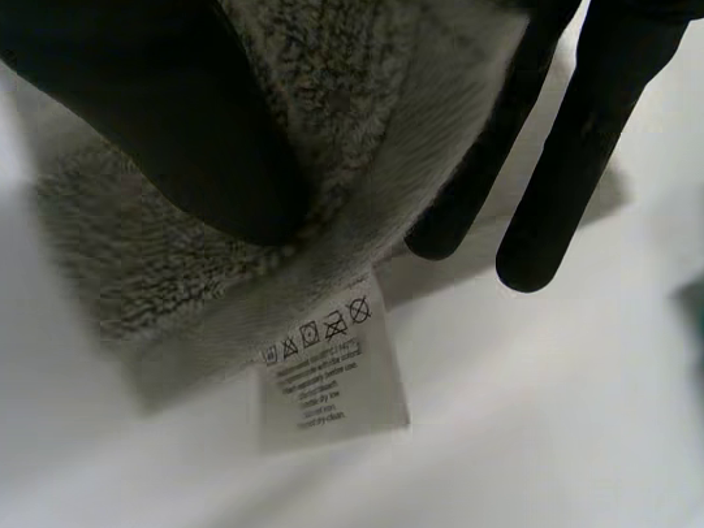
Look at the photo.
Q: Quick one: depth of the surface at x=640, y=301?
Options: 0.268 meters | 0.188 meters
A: 0.268 meters
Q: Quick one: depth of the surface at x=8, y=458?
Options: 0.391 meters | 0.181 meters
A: 0.181 meters
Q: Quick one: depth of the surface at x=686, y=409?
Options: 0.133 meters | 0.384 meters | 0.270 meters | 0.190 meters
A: 0.270 meters
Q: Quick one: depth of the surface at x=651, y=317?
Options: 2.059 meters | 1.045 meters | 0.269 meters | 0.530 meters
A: 0.269 meters
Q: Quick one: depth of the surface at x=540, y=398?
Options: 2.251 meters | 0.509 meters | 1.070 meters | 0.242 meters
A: 0.242 meters
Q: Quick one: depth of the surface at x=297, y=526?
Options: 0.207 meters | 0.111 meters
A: 0.207 meters
